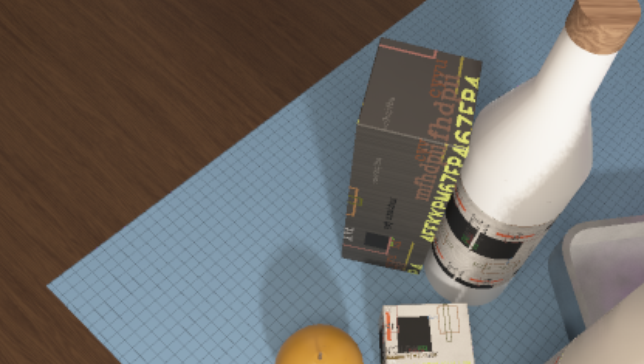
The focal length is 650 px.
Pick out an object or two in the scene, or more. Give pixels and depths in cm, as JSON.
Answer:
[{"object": "box", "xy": [424, 347], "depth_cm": 46.4}]

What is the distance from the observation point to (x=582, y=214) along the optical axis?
56.5 centimetres

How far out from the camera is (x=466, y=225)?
422 millimetres

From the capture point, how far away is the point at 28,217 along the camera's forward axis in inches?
62.44

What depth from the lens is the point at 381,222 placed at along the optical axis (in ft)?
1.54

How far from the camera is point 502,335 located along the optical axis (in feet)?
1.67

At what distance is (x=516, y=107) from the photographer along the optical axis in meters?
0.34

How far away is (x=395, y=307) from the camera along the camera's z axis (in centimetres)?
47.9

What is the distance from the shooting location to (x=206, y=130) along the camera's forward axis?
171.5 cm
